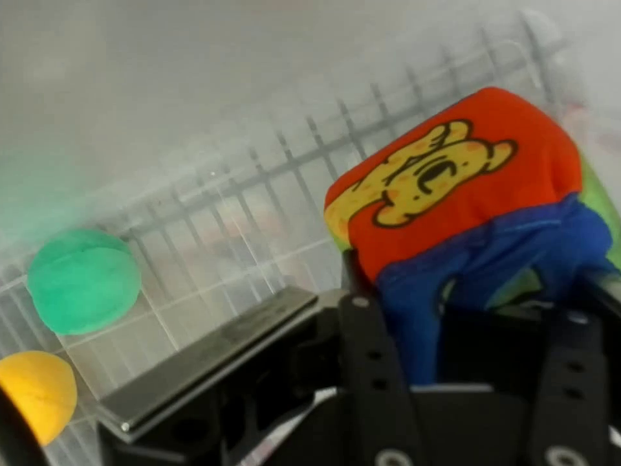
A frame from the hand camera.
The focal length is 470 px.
### Tell me: the spot at pixel (412,299) or the spot at pixel (524,52), which is nearer the camera?
The spot at pixel (412,299).

### How far is the soft-looking cube at (451,182) away from the spot at pixel (513,270)? I need it in meters.
About 0.029 metres.

### the depth at the soft-looking cube at (451,182)? I need it in meters.
About 0.132 metres.

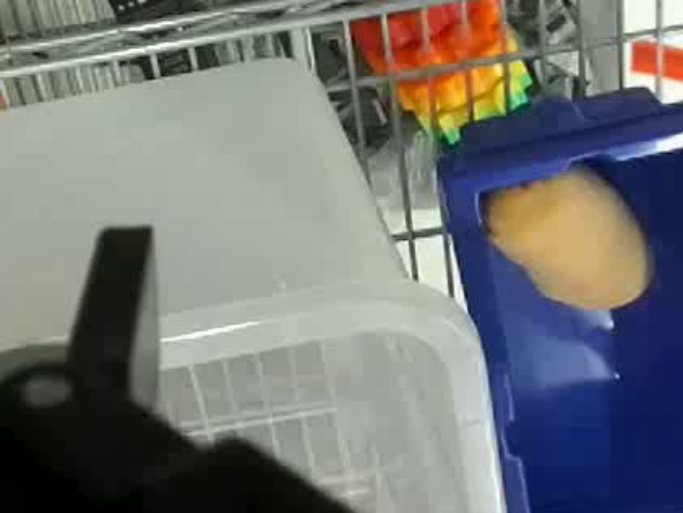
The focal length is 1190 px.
### Tell me: the blue bin at (672,418) or the spot at pixel (104,301), which is nearer the camera?
The spot at pixel (104,301).

### How far is the spot at pixel (357,262) away from the blue bin at (672,418)? I need it in meters.
About 0.410 metres.

### the depth at the spot at pixel (357,262)? I need it in meters.
About 0.461 metres.

